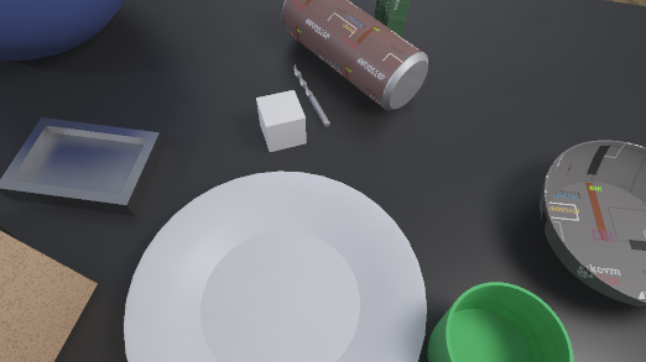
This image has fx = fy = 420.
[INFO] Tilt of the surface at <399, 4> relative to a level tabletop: 90°
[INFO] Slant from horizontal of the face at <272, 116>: 0°
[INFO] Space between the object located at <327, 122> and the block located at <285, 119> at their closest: 1.7 cm
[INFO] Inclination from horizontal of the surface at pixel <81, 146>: 0°
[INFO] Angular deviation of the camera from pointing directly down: 34°
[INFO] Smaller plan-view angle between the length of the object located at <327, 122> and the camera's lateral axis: 66°
